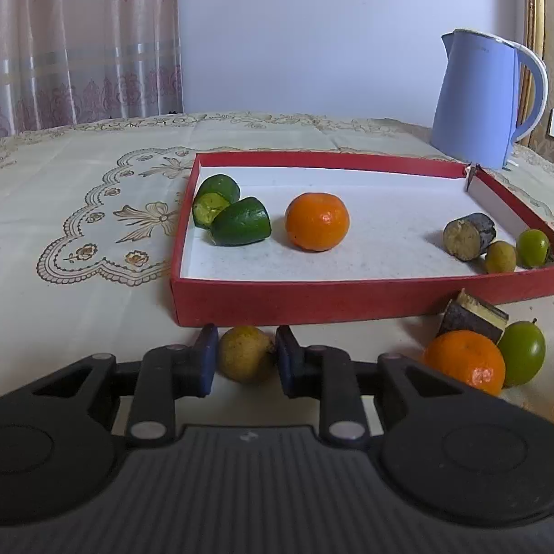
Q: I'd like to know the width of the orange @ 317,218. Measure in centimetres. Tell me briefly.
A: Maybe 4.5 cm.
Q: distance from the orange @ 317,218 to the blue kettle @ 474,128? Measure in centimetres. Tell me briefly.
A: roughly 42.4 cm
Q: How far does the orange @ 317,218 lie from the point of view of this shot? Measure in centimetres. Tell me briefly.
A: 22.0 cm, roughly.
